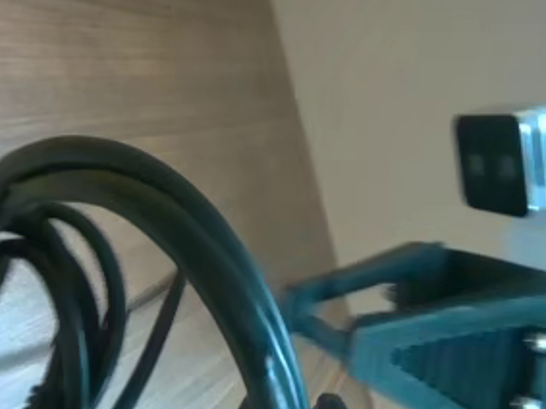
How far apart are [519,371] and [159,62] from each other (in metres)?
0.493

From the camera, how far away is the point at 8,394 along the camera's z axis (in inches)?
16.01

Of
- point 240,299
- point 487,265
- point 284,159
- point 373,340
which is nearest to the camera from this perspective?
point 240,299

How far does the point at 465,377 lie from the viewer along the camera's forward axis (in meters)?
0.213

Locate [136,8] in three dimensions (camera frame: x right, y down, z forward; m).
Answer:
(-0.129, -0.185, 0.594)

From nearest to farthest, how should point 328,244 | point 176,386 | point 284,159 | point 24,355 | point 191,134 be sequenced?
point 24,355 < point 176,386 < point 191,134 < point 284,159 < point 328,244

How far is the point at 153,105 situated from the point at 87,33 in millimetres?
91

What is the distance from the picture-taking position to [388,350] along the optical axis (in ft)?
0.637

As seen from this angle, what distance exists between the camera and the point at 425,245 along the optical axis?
0.265m

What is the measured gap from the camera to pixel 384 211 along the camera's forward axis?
88.9 cm

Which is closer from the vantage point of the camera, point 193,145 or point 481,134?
point 481,134

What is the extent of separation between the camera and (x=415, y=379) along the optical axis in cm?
20.5

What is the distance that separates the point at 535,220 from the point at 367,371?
10.2 centimetres

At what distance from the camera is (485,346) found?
0.674 feet

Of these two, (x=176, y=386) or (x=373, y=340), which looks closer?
(x=373, y=340)

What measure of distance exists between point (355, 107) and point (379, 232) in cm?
18.3

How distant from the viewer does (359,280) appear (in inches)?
9.76

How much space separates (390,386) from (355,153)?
70.3 cm

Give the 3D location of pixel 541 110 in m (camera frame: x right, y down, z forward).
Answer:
(0.101, -0.035, 0.232)

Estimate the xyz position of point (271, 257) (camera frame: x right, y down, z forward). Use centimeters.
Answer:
(-0.2, 6.3, 74.9)

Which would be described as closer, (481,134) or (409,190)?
(481,134)

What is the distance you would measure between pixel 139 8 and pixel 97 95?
122 millimetres

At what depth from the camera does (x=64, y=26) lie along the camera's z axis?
507 millimetres
